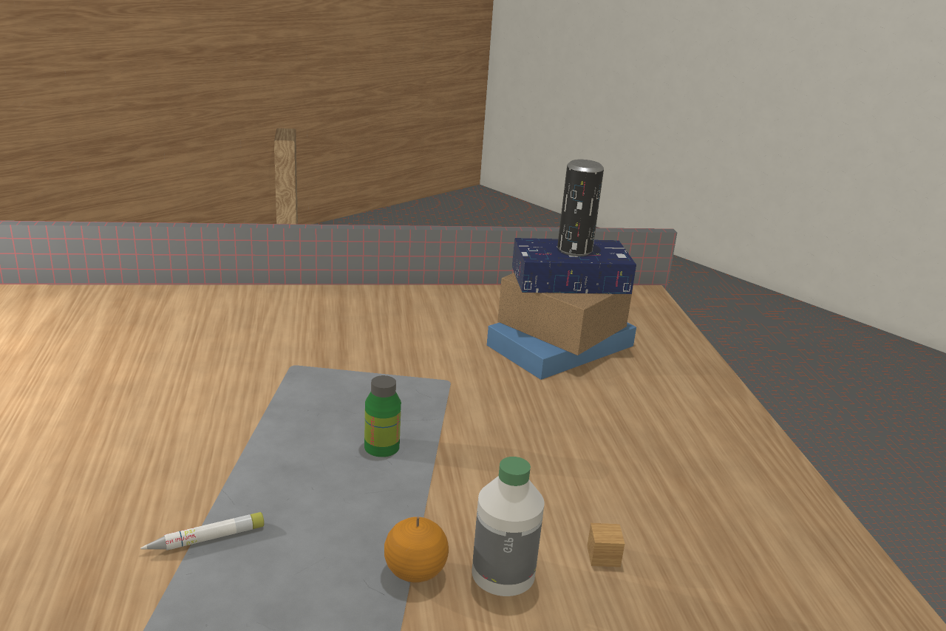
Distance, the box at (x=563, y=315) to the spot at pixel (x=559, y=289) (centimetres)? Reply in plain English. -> The direct distance between the box at (x=563, y=315) and the spot at pixel (x=559, y=289) works out to 4 centimetres.
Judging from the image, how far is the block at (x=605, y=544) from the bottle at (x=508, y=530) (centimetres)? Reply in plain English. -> Measured in 3D, the distance from the block at (x=605, y=544) to the bottle at (x=508, y=530) is 13 centimetres.
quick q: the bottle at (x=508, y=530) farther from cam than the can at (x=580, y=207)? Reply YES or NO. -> NO.
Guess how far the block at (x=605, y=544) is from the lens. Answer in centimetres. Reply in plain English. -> The range from the camera to the block at (x=605, y=544) is 90 centimetres.
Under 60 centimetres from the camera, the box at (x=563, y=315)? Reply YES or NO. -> NO.
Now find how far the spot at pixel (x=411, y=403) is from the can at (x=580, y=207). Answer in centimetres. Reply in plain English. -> Measured point to point, the can at (x=580, y=207) and the spot at pixel (x=411, y=403) are 37 centimetres apart.
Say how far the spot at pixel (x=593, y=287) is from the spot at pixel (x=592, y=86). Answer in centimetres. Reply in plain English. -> The vector from the spot at pixel (x=593, y=287) to the spot at pixel (x=592, y=86) has a length of 316 centimetres.
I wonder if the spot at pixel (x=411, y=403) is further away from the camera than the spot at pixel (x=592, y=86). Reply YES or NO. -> NO.
